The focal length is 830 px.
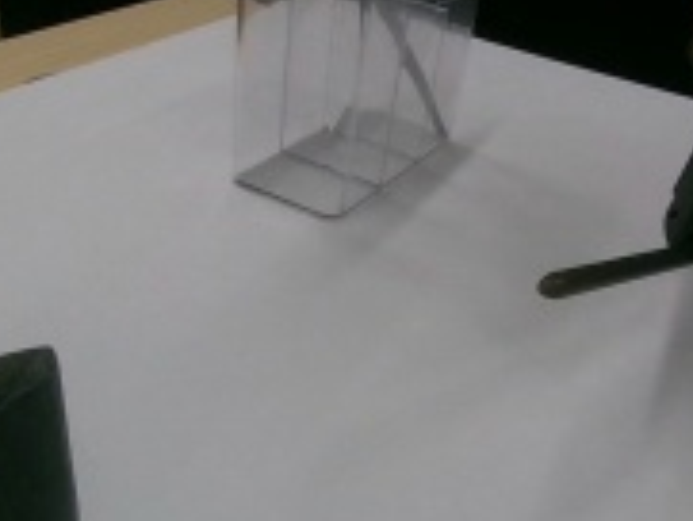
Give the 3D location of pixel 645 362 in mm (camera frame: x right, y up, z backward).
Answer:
(115, -39, -312)

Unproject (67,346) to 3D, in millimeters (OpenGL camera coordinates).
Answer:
(-94, -29, -283)

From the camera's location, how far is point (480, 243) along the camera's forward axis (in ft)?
1.235

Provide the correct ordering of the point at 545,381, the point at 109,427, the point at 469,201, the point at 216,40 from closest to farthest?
the point at 109,427 < the point at 545,381 < the point at 469,201 < the point at 216,40

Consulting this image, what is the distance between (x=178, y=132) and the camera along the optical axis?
0.436m

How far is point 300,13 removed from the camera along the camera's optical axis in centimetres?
33.8

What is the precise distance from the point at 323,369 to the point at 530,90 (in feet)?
1.080

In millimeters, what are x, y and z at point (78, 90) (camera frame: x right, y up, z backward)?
(-145, 92, -467)

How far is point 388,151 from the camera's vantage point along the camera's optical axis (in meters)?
0.397

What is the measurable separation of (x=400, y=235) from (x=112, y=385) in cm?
15.2

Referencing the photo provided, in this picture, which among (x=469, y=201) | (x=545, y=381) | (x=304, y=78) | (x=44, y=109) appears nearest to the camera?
(x=545, y=381)

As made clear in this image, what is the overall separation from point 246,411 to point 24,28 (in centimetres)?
126.6

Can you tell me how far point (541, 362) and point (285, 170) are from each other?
0.145 meters

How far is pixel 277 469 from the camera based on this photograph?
0.245 metres

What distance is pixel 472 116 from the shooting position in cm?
50.0

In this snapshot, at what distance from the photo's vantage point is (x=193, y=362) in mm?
284

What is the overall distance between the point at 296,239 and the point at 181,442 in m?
0.130

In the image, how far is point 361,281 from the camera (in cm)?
33.9

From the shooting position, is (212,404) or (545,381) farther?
(545,381)

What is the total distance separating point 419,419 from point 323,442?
34mm

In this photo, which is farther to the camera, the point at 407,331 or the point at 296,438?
the point at 407,331

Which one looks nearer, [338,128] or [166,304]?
[166,304]

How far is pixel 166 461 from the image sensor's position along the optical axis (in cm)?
24.4
